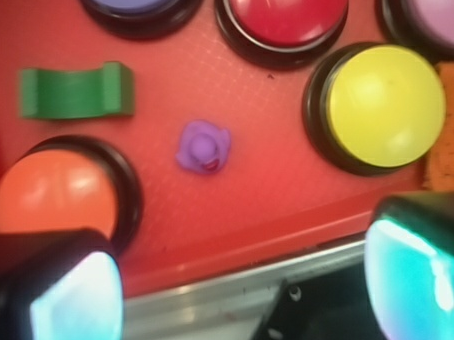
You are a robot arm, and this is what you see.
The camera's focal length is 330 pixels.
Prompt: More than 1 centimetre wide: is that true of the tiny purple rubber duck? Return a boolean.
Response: True

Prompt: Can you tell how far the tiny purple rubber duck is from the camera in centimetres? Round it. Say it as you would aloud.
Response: Nineteen centimetres.

